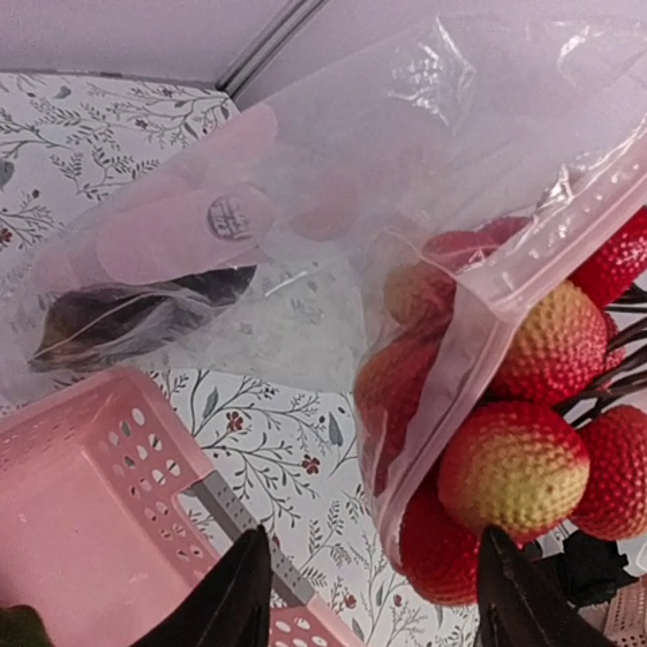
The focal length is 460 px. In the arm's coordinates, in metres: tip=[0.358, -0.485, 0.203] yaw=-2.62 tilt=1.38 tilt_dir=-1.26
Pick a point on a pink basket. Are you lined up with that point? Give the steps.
Pink basket: pixel (73, 481)
Going straight down, the gripper lands at: (107, 604)
Error right in the image ≈ -0.038 m
Error up in the image ≈ 0.059 m
Image right, in the arm's axes = (cos(yaw), sin(yaw)) = (cos(-2.62), sin(-2.62)) = (-0.867, -0.498)
Image up, in the arm's axes = (-sin(yaw), cos(yaw)) = (0.498, -0.867)
Move = error right × image right + error up × image up = -0.038 × (-0.867, -0.498) + 0.059 × (0.498, -0.867) = (0.062, -0.032) m
New position = tip + move = (0.358, -0.485) + (0.062, -0.032) = (0.420, -0.517) m
Distance to move = √(0.062² + (-0.032)²) = 0.070 m
Lined up (within 0.02 m)? 0.070 ≥ 0.02, so no
